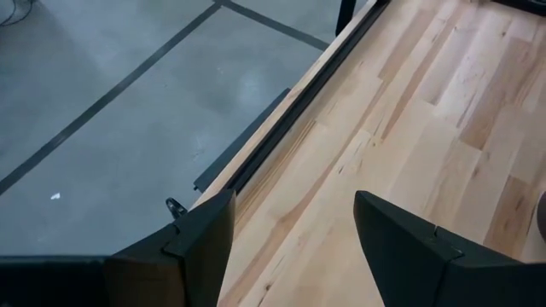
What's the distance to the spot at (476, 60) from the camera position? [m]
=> 0.52
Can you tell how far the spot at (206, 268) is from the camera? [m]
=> 0.07
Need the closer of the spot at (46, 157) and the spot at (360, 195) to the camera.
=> spot at (360, 195)
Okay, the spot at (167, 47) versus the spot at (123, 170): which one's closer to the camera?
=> spot at (123, 170)
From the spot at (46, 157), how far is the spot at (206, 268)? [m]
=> 1.90
